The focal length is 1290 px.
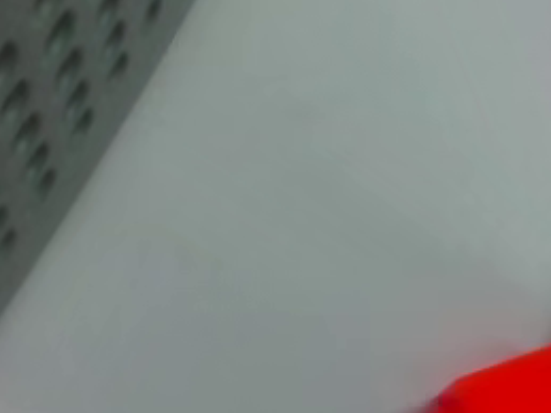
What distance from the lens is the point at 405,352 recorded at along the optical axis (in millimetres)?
219

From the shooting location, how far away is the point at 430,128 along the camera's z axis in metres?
0.232

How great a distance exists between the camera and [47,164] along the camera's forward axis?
0.588 ft

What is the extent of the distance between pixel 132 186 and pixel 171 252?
0.014 m

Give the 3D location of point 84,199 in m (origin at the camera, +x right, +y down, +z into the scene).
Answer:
(-0.033, -0.001, 0.224)

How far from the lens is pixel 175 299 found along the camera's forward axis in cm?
21.9

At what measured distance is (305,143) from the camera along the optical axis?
23.0 centimetres

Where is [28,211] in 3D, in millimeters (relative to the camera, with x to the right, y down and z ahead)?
(-35, 1, 184)

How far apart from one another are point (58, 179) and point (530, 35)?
9.7 centimetres

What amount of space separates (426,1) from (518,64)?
21 mm

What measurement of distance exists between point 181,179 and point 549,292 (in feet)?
0.220

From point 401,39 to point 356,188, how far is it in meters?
0.030

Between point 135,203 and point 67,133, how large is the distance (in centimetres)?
4.5

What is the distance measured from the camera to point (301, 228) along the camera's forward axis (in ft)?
0.737

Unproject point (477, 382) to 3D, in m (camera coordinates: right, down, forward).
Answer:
(0.032, 0.028, 0.204)

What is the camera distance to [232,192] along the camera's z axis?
22.6 centimetres

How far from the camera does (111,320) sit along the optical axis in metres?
0.217

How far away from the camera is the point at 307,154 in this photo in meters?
0.229
